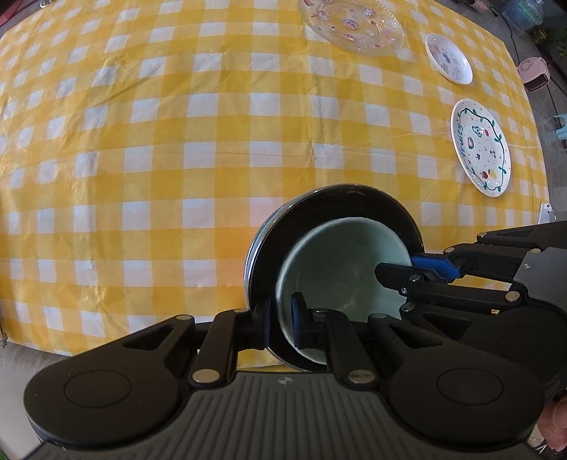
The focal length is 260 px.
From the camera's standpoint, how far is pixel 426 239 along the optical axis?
0.908 ft

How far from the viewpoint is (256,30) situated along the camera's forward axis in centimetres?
24.3

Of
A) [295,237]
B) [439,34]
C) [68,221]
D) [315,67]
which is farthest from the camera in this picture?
[439,34]

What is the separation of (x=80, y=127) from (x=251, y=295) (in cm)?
27.0

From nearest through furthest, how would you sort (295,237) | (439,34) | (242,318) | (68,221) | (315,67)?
(242,318) < (295,237) < (68,221) < (315,67) < (439,34)

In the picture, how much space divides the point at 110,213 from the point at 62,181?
81mm

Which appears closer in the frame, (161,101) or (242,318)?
(242,318)

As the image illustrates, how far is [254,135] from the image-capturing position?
0.804ft

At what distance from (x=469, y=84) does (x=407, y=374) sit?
45.9 centimetres

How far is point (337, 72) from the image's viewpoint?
0.259 metres

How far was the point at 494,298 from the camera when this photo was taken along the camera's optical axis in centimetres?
8.4

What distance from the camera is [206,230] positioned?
0.783 ft

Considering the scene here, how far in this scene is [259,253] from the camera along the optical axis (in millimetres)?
142

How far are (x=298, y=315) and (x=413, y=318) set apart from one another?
0.176 ft

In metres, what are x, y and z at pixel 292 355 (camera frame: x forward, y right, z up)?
(0.154, 0.005, -0.076)

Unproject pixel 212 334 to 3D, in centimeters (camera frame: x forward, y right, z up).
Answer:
(8.2, -2.4, -3.3)

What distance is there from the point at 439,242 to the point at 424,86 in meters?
0.211

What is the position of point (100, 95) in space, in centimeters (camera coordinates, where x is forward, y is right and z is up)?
(21.5, -21.1, 16.1)

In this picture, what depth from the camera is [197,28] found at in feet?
0.759

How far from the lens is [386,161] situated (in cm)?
26.8

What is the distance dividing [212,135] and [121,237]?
0.135m

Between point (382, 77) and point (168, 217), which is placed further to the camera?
point (382, 77)

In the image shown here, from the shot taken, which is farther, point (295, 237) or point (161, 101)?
point (161, 101)
